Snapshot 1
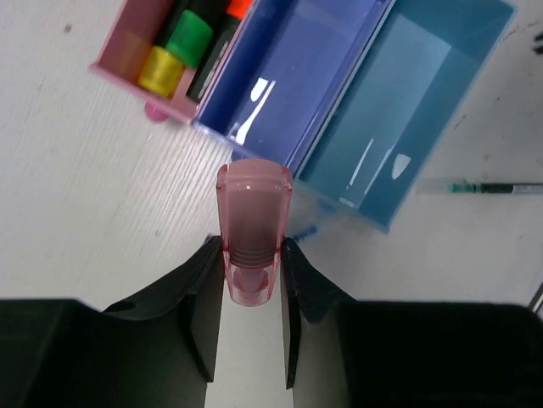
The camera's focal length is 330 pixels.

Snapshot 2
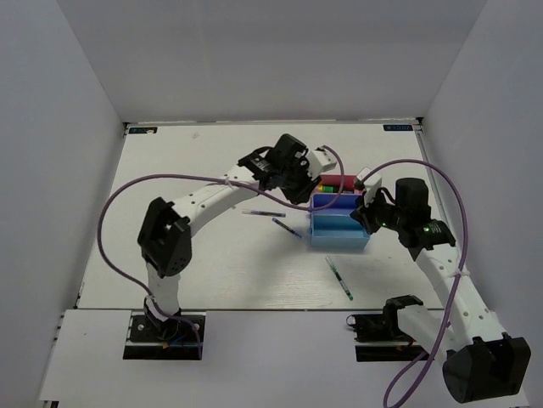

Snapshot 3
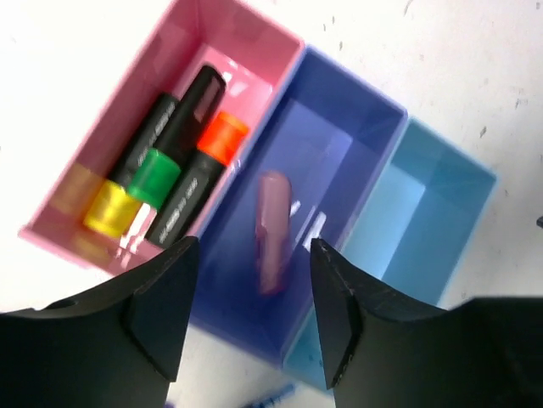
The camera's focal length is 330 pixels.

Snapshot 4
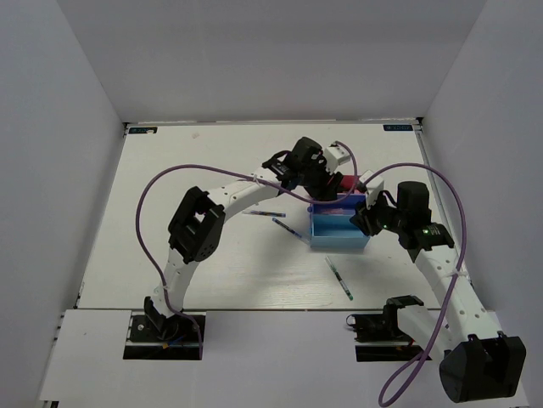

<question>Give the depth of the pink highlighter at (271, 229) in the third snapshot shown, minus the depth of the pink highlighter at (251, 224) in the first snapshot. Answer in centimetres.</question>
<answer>10.1 cm</answer>
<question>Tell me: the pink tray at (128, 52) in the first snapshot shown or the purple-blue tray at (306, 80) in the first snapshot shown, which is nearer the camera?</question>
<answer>the pink tray</answer>
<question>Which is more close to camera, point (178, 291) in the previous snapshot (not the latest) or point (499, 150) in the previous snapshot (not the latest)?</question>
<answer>point (178, 291) in the previous snapshot (not the latest)</answer>
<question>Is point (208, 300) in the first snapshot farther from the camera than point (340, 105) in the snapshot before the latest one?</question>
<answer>no</answer>
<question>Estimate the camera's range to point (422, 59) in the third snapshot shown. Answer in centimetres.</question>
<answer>approx. 28.4 cm</answer>
